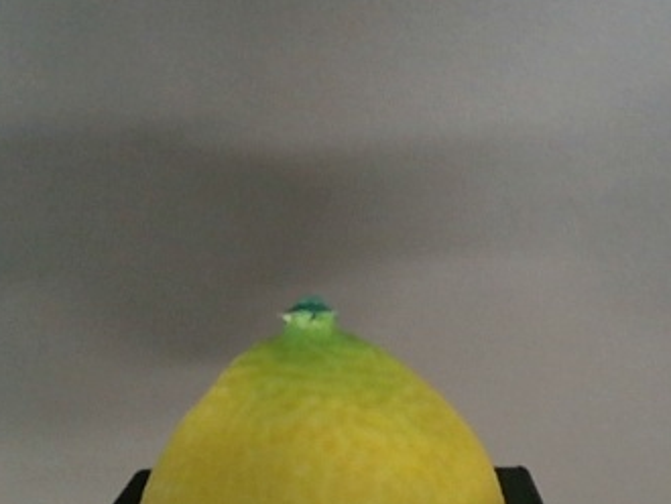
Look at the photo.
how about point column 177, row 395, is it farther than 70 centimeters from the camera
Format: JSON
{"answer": false}
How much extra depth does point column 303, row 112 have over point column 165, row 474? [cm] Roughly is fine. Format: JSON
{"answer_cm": 12}
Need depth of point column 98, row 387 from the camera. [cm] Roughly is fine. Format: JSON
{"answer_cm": 31}
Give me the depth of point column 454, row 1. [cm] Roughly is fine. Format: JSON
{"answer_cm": 23}
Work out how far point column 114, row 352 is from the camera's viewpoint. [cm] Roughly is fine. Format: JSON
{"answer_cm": 30}
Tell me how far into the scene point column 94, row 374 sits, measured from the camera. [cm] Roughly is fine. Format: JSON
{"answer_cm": 31}
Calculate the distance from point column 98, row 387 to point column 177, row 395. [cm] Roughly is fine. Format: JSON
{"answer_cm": 3}
